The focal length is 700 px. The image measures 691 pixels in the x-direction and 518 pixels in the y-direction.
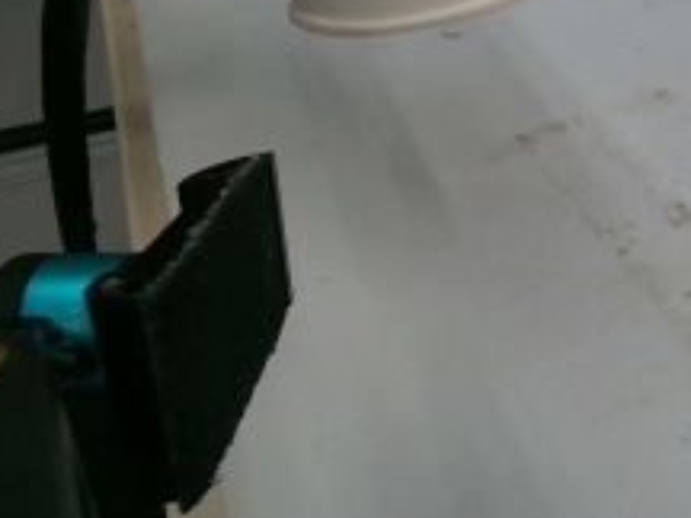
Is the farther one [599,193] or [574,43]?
[574,43]

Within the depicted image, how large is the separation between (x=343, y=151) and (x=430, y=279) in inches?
3.14

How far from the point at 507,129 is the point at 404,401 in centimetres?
13.3

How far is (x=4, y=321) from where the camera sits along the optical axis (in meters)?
0.088

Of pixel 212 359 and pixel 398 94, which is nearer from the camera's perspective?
pixel 212 359

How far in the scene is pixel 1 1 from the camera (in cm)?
195.9

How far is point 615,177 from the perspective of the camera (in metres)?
0.252

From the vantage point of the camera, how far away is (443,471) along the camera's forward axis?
7.38 inches

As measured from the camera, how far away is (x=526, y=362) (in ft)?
0.672

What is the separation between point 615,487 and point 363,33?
130 millimetres

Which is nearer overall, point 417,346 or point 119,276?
point 119,276

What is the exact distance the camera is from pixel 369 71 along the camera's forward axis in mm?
327

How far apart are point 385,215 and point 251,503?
111 mm

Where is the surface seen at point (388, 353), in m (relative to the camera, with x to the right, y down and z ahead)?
(0.014, 0.029, 0.217)

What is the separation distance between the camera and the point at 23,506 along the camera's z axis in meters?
0.056

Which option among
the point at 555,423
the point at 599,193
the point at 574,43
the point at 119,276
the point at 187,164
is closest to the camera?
the point at 119,276

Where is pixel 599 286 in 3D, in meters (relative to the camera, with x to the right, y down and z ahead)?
(0.083, 0.009, 0.219)

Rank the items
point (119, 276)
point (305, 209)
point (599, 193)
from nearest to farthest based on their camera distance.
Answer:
point (119, 276), point (599, 193), point (305, 209)

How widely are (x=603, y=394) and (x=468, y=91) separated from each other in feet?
0.530

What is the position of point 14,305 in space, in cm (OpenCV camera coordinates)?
(-3.7, 0.5, 8.8)

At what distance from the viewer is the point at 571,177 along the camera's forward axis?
0.840 ft

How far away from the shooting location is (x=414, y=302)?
0.751 ft

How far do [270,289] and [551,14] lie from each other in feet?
0.957
